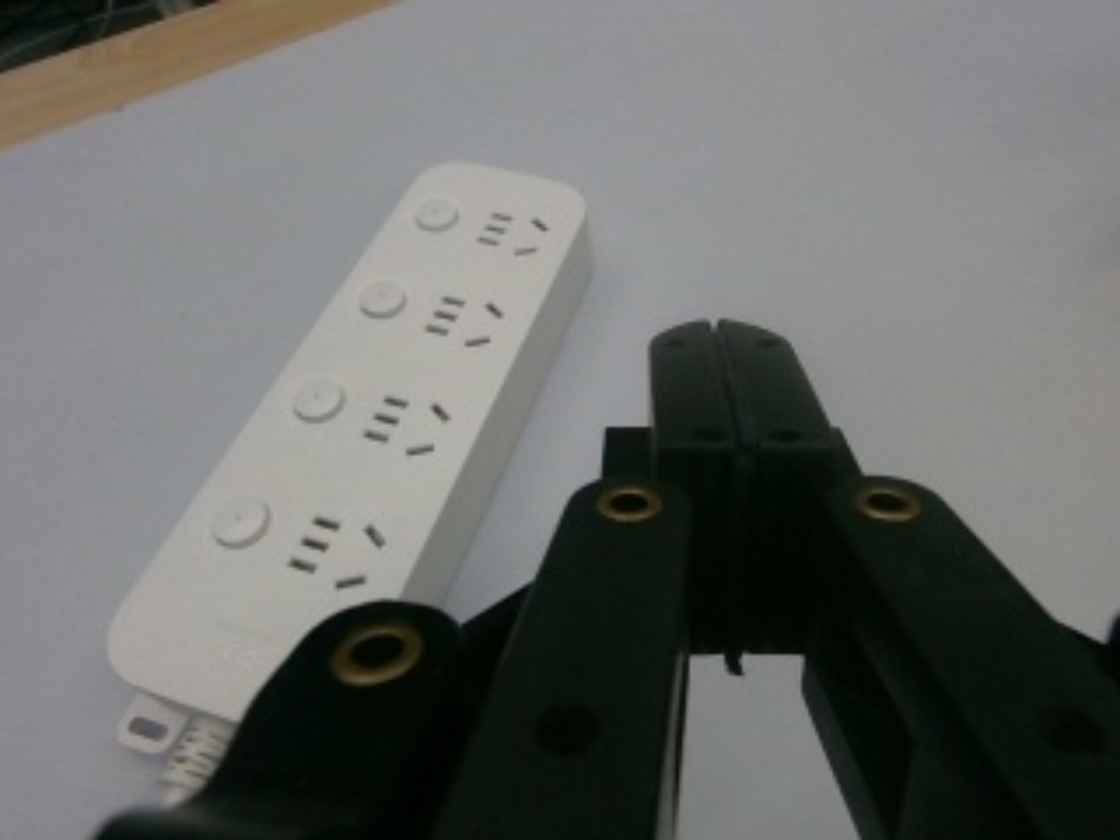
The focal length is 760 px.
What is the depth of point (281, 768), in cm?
5.0
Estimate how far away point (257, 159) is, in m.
0.341
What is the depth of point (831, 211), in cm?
32.9
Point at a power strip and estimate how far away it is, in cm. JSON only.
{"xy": [327, 526], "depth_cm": 21.3}
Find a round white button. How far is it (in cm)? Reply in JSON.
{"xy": [243, 519], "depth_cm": 20.8}
